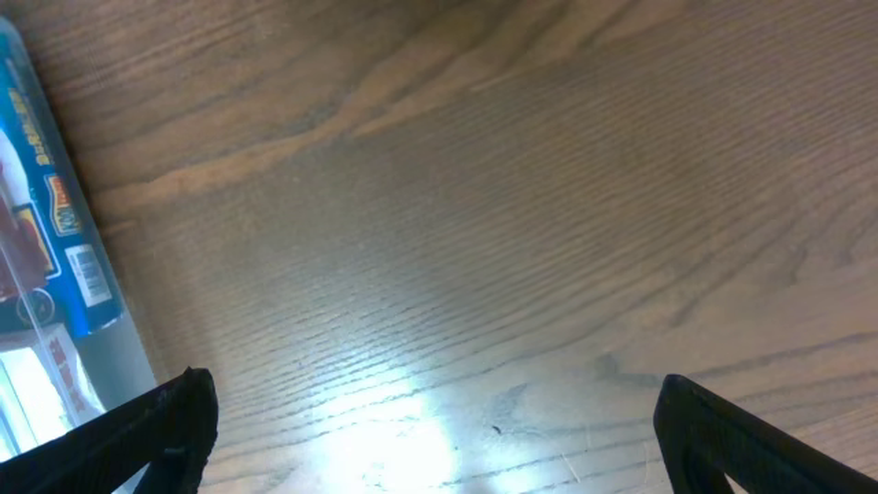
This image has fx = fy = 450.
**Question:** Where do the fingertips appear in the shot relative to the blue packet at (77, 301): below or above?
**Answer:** Below.

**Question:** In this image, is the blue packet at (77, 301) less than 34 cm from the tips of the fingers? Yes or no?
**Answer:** Yes.

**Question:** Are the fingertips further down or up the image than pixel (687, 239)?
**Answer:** Down.

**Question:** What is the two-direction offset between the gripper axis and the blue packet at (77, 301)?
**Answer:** Left: 19.5 cm; down: 5.6 cm.

